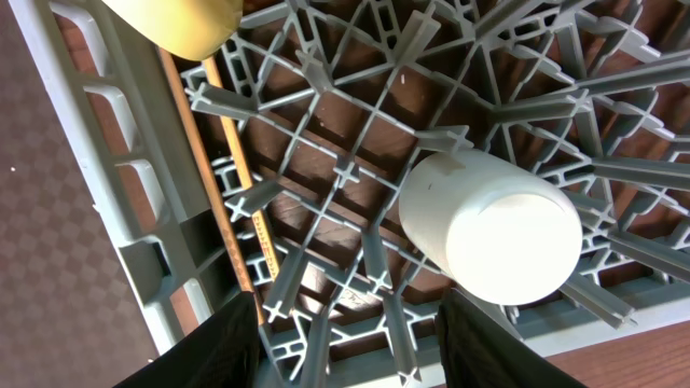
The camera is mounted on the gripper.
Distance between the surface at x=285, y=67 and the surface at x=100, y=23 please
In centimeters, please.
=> About 10 centimeters.
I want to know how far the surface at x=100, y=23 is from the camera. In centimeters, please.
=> It's 18 centimeters away.
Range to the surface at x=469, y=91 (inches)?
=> Close to 9 inches.
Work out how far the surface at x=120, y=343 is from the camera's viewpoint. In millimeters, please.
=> That's 277 millimeters.
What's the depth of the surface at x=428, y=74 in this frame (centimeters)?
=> That's 22 centimeters.
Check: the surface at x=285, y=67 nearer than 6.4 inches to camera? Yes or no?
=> no
